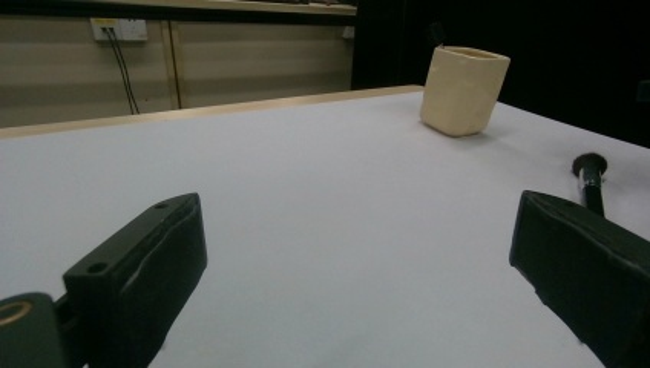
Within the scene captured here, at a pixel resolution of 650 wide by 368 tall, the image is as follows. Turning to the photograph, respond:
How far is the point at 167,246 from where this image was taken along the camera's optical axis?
74 millimetres

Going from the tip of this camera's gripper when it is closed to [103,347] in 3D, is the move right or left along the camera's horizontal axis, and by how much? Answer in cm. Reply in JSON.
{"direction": "left", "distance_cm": 5.0}

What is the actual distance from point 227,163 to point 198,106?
132.5 centimetres

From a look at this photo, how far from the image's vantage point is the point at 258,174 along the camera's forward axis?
331 millimetres

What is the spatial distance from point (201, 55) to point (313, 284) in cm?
146.5

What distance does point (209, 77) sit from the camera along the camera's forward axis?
58.93 inches

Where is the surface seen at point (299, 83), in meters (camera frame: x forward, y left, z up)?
(1.761, 0.136, 0.534)

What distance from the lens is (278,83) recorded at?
5.566 feet

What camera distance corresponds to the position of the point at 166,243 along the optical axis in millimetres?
73

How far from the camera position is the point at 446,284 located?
230 millimetres

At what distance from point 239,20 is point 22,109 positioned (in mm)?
825

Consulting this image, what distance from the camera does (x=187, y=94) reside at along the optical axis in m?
1.48

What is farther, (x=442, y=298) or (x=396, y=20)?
(x=396, y=20)

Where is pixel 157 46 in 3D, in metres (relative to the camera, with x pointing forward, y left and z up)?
(1.314, 0.669, 0.548)

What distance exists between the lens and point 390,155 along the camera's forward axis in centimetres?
39.9

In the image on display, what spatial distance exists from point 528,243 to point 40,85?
5.027ft

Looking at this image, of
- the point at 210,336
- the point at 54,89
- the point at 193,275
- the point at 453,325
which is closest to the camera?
the point at 193,275

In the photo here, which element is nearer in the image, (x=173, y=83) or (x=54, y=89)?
(x=54, y=89)

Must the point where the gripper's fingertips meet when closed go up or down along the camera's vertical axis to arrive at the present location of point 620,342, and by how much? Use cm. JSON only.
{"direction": "down", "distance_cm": 2.3}

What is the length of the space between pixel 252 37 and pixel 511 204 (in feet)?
4.80

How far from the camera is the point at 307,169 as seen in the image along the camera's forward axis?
349 mm

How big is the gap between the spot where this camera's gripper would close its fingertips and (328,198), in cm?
19.2

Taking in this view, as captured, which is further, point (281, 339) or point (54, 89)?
point (54, 89)

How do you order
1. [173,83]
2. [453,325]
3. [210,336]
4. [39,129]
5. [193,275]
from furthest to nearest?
[173,83], [39,129], [453,325], [210,336], [193,275]

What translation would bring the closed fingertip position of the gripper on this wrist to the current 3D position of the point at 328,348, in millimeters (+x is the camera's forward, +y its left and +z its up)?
(67, 8, -82)

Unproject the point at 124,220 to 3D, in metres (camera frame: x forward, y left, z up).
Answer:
(0.254, 0.154, -0.027)

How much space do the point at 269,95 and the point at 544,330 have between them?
1.65 m
